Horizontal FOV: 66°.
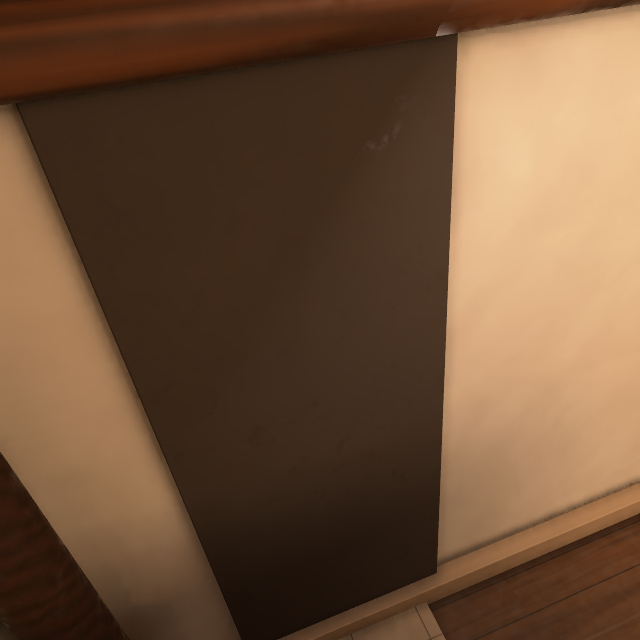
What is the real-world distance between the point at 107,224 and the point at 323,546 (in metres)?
0.992

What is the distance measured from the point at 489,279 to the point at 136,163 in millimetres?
736

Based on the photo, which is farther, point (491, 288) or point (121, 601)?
point (121, 601)

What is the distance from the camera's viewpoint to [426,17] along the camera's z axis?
0.670m

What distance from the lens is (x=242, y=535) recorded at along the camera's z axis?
1.163 metres

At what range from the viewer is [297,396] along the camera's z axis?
1.000 metres

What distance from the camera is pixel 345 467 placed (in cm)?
116.0

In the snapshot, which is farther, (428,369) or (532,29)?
(428,369)

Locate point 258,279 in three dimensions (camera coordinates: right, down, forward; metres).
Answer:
(-0.106, -0.070, 0.838)

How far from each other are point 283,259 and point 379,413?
1.508 ft

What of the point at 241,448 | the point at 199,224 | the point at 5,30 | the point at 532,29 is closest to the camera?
the point at 5,30

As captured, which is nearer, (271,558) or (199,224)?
(199,224)

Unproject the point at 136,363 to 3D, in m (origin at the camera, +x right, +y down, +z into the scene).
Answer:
(-0.318, 0.075, 0.844)

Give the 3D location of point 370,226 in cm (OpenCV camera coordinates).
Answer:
(8.9, -16.4, 85.7)

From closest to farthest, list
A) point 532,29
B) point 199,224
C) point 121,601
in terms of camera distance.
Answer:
point 199,224
point 532,29
point 121,601

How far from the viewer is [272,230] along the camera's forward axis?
0.802 meters

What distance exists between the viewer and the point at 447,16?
680mm

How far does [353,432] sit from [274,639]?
0.800 meters

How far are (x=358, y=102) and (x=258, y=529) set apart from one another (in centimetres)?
96.1

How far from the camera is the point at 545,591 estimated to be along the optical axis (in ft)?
5.140

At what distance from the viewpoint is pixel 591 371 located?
1.342 meters

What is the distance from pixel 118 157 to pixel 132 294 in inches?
8.38

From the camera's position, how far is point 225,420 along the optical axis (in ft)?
3.183
